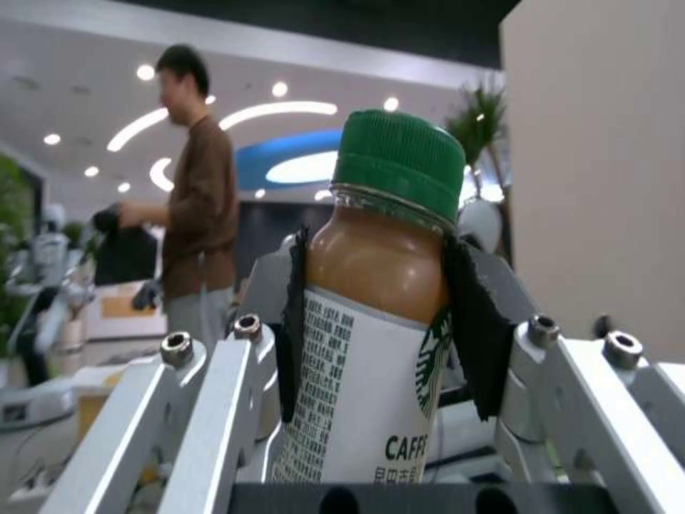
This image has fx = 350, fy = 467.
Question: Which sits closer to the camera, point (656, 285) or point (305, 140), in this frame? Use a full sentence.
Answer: Between point (656, 285) and point (305, 140), the lens is nearest to point (656, 285).

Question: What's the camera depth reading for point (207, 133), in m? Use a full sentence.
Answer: The distance between the camera and point (207, 133) comes out to 1.52 meters.

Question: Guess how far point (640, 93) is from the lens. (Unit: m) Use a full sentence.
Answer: From where the picture was taken, point (640, 93) is about 1.51 meters away.

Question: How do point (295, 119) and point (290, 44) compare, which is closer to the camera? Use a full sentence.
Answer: Between point (295, 119) and point (290, 44), the one closer to the camera is point (290, 44).

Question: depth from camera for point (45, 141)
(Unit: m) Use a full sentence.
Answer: The depth of point (45, 141) is 3.62 meters.

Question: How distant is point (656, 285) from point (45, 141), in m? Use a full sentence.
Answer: Measured point to point, point (45, 141) and point (656, 285) are 5.05 meters apart.

